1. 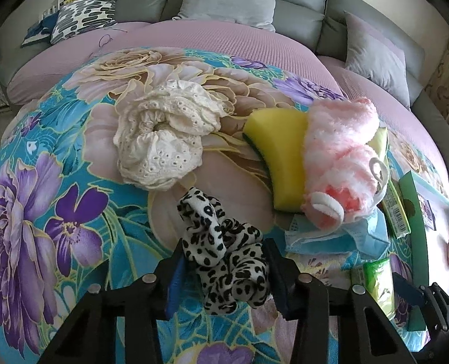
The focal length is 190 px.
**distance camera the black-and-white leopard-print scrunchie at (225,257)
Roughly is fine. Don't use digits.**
ten centimetres

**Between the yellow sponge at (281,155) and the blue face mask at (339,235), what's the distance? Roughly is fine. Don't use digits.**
seven centimetres

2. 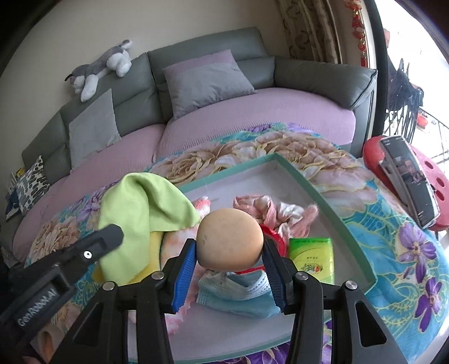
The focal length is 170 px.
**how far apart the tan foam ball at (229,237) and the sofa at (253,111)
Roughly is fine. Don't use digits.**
fifty-four centimetres

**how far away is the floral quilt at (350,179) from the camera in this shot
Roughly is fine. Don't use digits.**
twenty-one centimetres

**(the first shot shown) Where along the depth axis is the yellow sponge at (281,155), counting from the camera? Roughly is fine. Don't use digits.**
fourteen centimetres

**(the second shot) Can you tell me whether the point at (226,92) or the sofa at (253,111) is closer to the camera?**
the sofa at (253,111)

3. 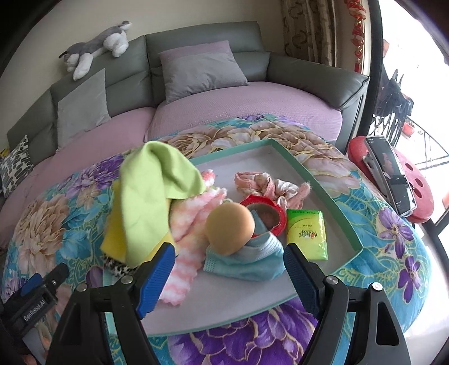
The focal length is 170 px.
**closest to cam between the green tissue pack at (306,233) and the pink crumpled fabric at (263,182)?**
the green tissue pack

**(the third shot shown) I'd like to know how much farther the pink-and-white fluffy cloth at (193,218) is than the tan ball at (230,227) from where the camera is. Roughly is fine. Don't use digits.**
four centimetres

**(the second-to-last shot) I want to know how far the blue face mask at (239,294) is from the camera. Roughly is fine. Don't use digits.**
thirteen centimetres

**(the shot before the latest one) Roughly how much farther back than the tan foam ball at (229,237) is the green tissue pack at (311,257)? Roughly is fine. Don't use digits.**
three centimetres

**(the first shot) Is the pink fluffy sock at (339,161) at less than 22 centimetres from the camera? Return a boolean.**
true

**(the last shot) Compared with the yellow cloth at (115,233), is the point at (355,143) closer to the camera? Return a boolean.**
false

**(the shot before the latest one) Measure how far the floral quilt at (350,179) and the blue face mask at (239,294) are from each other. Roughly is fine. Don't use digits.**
twenty-two centimetres

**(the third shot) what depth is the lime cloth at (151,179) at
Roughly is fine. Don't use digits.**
fourteen centimetres

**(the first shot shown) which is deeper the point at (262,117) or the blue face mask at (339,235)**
the point at (262,117)

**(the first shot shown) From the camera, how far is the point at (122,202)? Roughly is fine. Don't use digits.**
thirteen centimetres

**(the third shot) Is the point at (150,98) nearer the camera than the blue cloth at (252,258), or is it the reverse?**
the blue cloth at (252,258)

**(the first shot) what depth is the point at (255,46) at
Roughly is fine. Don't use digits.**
thirty-eight centimetres

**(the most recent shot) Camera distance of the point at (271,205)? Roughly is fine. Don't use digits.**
nineteen centimetres

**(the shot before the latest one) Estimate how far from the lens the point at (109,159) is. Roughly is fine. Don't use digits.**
fifty-eight centimetres

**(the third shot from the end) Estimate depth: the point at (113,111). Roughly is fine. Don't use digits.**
seventeen centimetres

